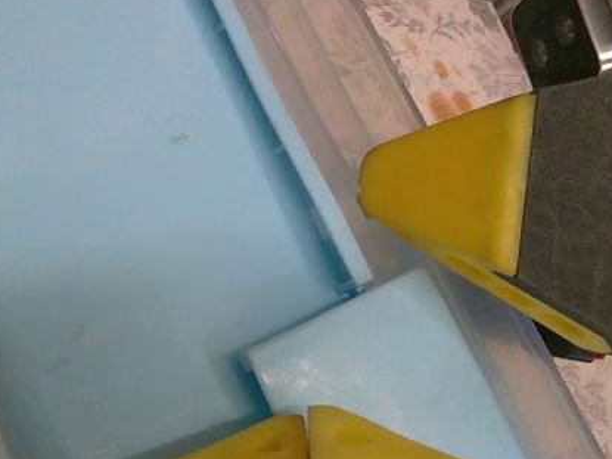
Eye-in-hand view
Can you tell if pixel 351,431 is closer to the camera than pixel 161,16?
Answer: yep
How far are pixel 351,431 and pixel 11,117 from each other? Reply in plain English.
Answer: Close to 3.0in.
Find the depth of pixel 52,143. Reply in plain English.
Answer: It's 3.9in away.
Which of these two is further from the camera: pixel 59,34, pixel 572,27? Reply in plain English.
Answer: Pixel 572,27 sits farther back.
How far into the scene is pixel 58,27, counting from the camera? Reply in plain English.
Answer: Looks like 4.2in.
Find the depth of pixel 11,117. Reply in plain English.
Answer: About 3.9in from the camera.
